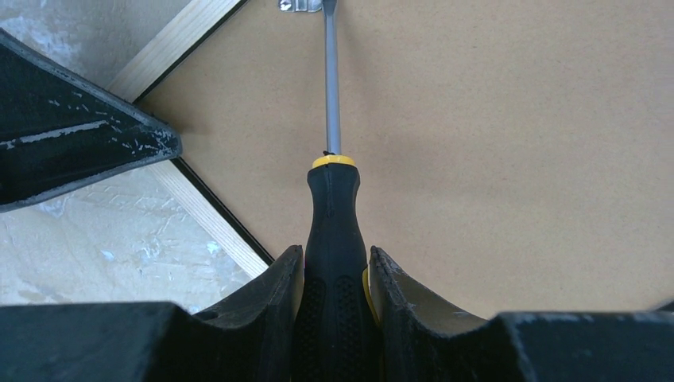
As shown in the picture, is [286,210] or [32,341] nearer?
[32,341]

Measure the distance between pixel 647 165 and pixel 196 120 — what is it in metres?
0.26

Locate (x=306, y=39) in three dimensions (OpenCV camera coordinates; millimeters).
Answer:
(-20, -83, 182)

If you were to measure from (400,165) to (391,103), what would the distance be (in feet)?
0.12

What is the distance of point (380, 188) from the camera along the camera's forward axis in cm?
20.8

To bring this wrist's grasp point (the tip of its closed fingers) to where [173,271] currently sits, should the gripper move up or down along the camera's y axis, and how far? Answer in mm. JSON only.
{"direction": "down", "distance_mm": 28}

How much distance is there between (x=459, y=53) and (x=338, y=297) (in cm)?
14.5

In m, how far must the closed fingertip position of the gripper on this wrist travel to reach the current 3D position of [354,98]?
0.09

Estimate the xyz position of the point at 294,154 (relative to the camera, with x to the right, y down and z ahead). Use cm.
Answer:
(-2.9, -2.4, 20.2)

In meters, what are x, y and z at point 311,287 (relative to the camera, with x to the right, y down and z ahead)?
(-0.011, 0.030, 0.112)

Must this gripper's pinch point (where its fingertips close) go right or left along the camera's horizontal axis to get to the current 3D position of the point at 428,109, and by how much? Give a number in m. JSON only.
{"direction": "right", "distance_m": 0.049}

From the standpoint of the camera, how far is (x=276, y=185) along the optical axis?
0.686ft

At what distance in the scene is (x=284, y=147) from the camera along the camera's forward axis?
20.1cm

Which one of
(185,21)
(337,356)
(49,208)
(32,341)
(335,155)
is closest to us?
(32,341)

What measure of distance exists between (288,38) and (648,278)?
0.892ft

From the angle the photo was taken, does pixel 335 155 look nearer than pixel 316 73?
Yes

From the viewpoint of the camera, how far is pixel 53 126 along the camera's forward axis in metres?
0.14

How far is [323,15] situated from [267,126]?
2.61 inches

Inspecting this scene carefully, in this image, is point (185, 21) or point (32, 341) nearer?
point (32, 341)

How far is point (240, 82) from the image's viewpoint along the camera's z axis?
0.19m

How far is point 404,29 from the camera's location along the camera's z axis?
7.06 inches

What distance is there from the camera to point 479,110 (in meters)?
0.19

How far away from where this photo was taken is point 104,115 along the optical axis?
0.15 m

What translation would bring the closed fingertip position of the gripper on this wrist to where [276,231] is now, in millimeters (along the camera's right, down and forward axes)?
(-40, -3, 71)

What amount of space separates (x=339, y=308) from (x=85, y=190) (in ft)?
0.69

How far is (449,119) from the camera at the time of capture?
19.4cm

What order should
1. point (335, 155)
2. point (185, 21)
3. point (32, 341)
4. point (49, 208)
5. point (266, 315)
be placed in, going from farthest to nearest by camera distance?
point (49, 208) > point (185, 21) > point (335, 155) > point (266, 315) > point (32, 341)
